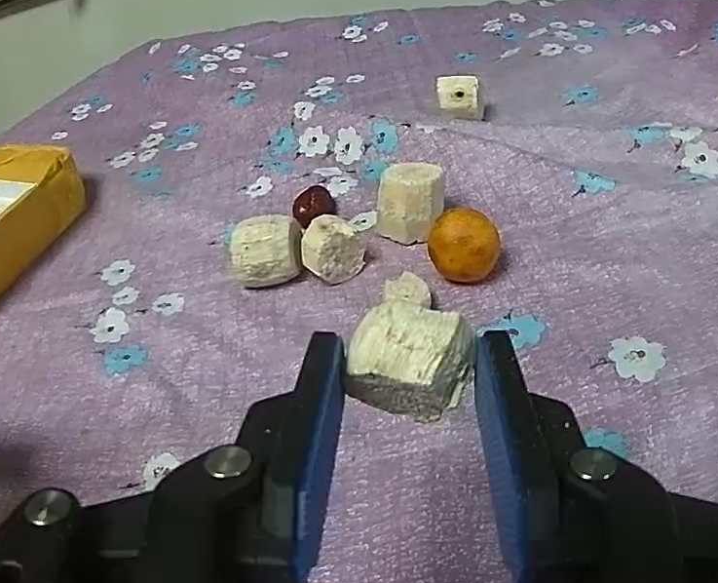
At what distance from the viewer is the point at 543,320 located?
0.758 feet

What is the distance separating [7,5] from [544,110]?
1.744 m

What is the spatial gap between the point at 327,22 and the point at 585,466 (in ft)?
2.154

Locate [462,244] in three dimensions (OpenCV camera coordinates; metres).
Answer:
(0.042, -0.019, 0.241)

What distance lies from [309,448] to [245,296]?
0.193 metres

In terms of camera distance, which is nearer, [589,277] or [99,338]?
[589,277]

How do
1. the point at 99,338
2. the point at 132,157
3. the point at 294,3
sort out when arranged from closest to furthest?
the point at 99,338, the point at 132,157, the point at 294,3

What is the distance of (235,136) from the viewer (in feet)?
1.412

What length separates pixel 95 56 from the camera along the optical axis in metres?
1.478

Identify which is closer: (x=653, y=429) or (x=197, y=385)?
(x=653, y=429)

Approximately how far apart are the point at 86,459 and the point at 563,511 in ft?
0.630

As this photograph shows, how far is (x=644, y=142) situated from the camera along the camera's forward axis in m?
0.309

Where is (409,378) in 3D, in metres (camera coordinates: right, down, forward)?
(0.009, 0.017, 0.113)

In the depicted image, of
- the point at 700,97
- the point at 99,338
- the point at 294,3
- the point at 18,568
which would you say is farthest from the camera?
the point at 294,3

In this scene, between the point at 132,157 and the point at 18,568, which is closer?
the point at 18,568

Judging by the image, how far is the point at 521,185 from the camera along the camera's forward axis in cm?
30.0

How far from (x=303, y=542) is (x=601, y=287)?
7.81 inches

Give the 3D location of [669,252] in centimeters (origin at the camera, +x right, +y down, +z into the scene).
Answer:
(13.9, -1.4, 24.4)

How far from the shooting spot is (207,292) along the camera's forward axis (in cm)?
28.2

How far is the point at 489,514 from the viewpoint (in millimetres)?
170

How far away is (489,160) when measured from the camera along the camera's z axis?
315 millimetres

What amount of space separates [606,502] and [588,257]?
0.647 feet

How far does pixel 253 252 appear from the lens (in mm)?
265
